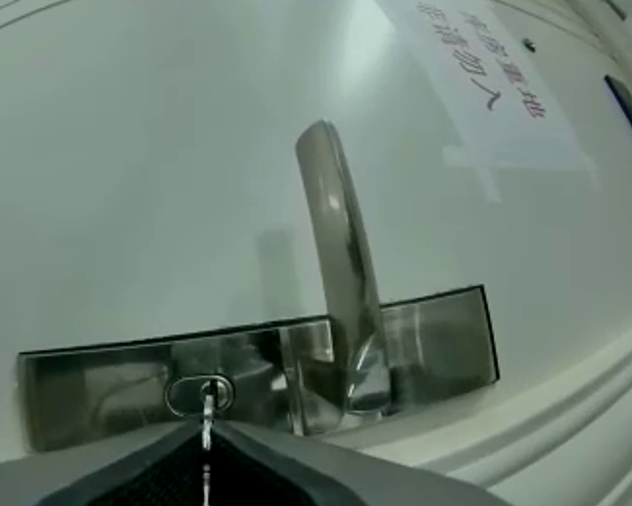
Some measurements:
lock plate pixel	x=94, y=384
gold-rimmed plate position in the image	not found
